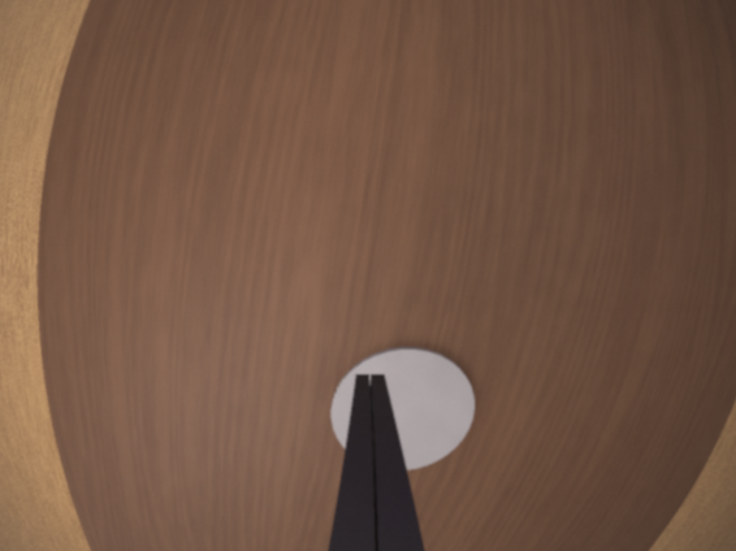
(1) What's the spacing between the jaw tips and the coaster @ <418, 402>? A rough figure will do.
Solution: About 8cm.
(2) how much further forward from the jaw tips to the surface at <260, 125>
A rough figure will do.
Solution: About 12cm.
(3) how far left-right is the surface at <260, 125> relative to the hand
A rough figure will do.
Solution: Left by 6cm.
